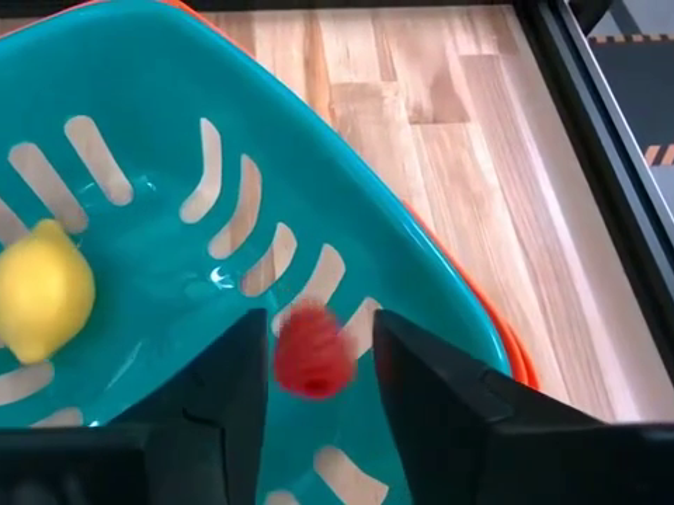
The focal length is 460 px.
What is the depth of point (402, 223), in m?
0.13
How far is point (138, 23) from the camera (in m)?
0.17
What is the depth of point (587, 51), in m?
0.29
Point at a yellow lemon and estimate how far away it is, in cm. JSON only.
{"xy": [38, 292], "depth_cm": 18.4}
